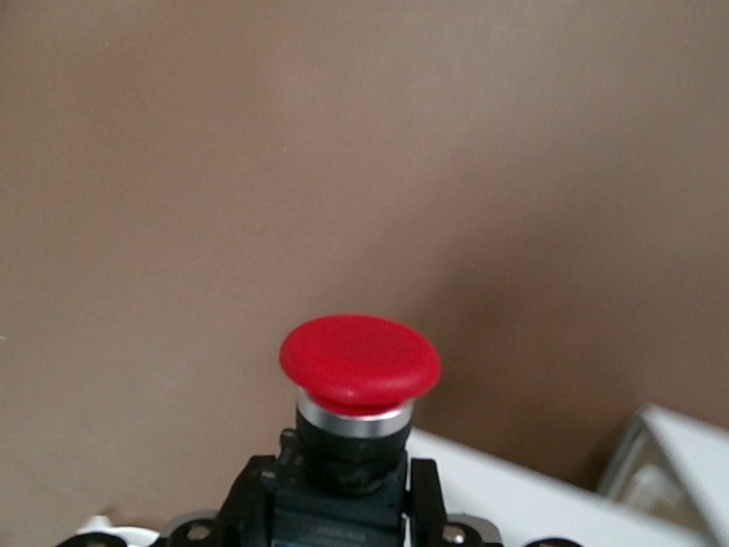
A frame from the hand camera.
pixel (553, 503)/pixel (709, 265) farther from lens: pixel (709, 265)
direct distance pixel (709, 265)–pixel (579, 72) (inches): 6.5
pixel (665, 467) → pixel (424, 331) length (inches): 7.5
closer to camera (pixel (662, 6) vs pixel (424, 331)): pixel (662, 6)
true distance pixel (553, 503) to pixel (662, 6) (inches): 12.3
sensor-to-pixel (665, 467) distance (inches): 13.7
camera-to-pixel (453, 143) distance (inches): 15.6
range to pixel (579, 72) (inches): 14.6
